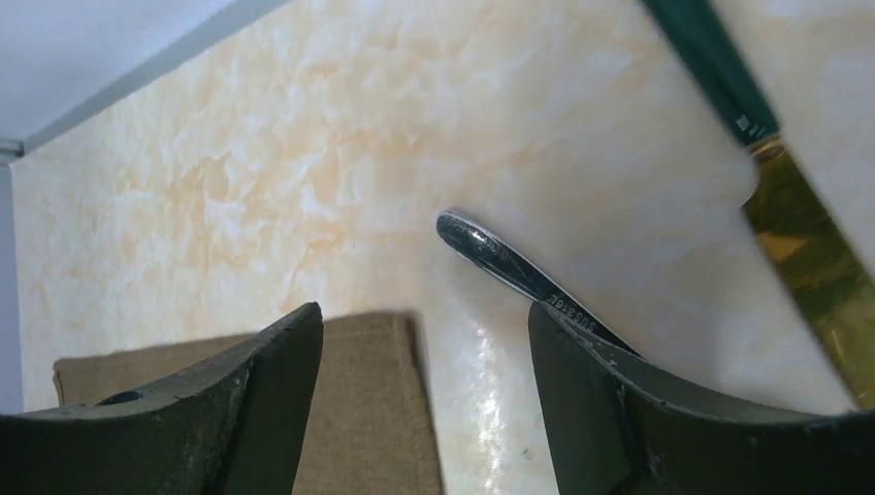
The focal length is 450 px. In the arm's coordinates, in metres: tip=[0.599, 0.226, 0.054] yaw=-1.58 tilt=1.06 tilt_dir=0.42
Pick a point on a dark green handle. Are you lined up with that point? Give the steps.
Dark green handle: pixel (687, 33)
Going straight down, the gripper lands at: (464, 307)
Offset right in the image ≈ 0.078 m
Offset up in the image ≈ 0.078 m
Image right, in the arm's axes = (cos(yaw), sin(yaw)) = (cos(-1.58), sin(-1.58)) = (-0.009, -1.000)
Image up, in the arm's axes = (-sin(yaw), cos(yaw)) = (1.000, -0.009)
Move = offset right * image right + offset up * image up = 0.078 * (-0.009, -1.000) + 0.078 * (1.000, -0.009) = (0.077, -0.079) m
New position = tip + move = (0.599, 0.226) + (0.077, -0.079) = (0.676, 0.147) m
Distance to move = sqrt(0.077^2 + (-0.079)^2) = 0.110 m
Lined up (within 0.02 m)? 0.110 >= 0.02, so no
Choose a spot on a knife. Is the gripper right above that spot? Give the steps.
Knife: pixel (806, 248)
Going straight down, the gripper lands at: (464, 307)
Offset right in the image ≈ 0.102 m
Offset up in the image ≈ 0.020 m
Image right, in the arm's axes = (cos(yaw), sin(yaw)) = (cos(-1.58), sin(-1.58)) = (-0.009, -1.000)
Image up, in the arm's axes = (-sin(yaw), cos(yaw)) = (1.000, -0.009)
Move = offset right * image right + offset up * image up = 0.102 * (-0.009, -1.000) + 0.020 * (1.000, -0.009) = (0.019, -0.102) m
New position = tip + move = (0.599, 0.226) + (0.019, -0.102) = (0.618, 0.124) m
Distance to move = sqrt(0.019^2 + (-0.102)^2) = 0.104 m
Lined up (within 0.02 m)? 0.104 >= 0.02, so no
